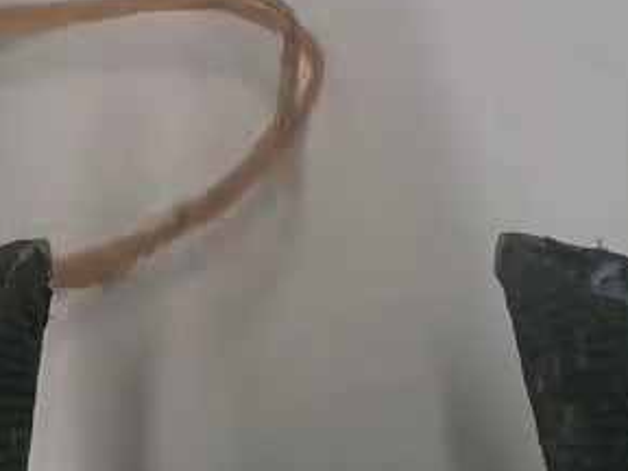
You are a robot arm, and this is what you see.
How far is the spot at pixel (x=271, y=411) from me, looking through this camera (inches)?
6.2 in.
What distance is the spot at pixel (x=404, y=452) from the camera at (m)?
0.150 m.
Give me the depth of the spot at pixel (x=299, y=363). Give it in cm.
15.8 cm.
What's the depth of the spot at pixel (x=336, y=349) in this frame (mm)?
158 mm.
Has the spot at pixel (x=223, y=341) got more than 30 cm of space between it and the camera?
No.
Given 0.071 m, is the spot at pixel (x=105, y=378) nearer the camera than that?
No.
